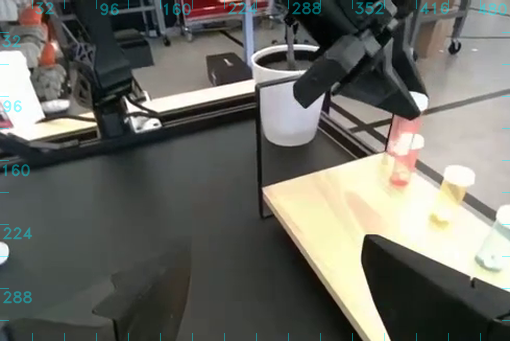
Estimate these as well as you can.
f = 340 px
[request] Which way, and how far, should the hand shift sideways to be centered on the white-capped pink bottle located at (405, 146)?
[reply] right 180 mm
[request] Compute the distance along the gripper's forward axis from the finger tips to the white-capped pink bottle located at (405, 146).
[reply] roughly 292 mm
